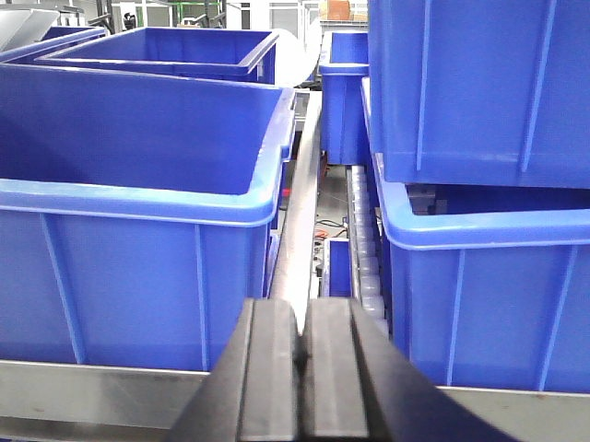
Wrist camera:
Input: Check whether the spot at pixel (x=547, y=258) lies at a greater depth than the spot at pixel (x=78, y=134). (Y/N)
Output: N
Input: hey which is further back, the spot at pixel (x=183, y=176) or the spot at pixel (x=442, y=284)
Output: spot at pixel (x=183, y=176)
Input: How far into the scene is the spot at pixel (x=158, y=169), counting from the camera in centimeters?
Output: 60.7
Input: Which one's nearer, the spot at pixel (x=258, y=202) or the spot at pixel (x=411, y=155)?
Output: spot at pixel (x=258, y=202)
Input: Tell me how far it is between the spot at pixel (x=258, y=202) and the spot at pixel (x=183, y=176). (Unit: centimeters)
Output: 34.3
